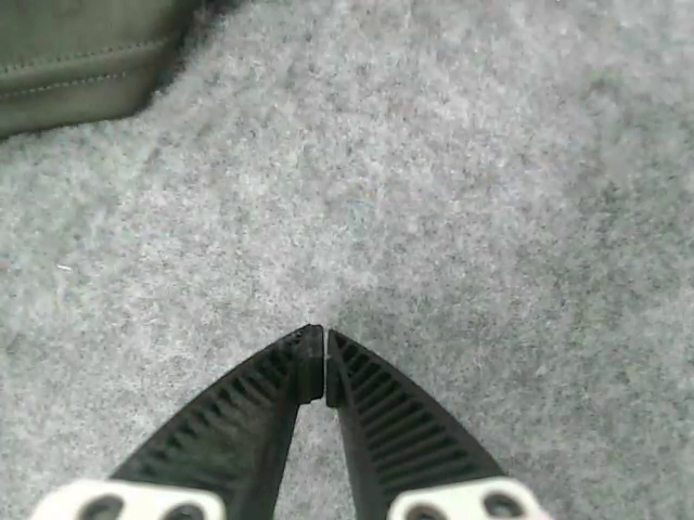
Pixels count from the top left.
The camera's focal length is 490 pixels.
Looking through the camera, the surface at (187,53) is about 5.8 in away.
In this image, the depth of the dark shirt at (76,55) is roughly 5.4 in.
The distance separating the surface at (297,249) and the surface at (468,245) is roughly 1.9 in.
